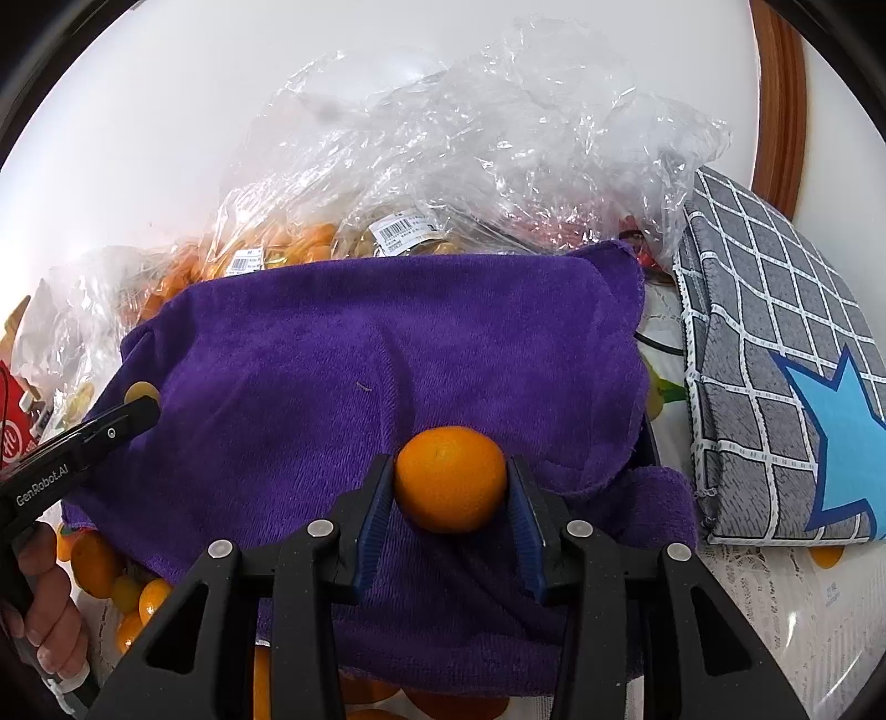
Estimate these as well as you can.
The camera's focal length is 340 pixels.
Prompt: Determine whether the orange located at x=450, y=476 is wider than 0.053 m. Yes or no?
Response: no

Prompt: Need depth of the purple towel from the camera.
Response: roughly 0.189 m

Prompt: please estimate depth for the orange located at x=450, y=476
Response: roughly 0.100 m

